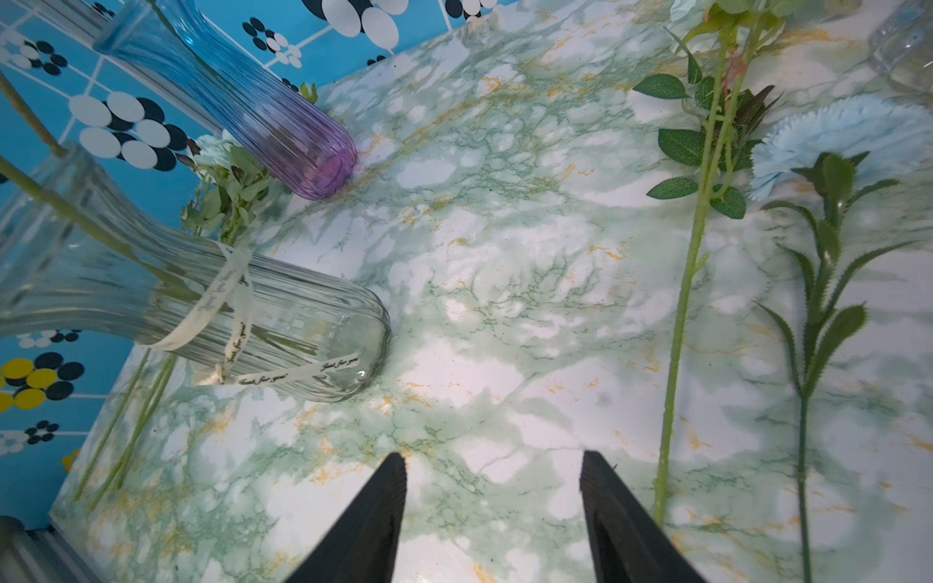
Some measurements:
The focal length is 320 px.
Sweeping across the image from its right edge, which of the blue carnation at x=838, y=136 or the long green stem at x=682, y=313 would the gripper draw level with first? the blue carnation
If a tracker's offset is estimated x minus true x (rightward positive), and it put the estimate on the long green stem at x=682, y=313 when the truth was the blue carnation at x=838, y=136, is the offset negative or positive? negative
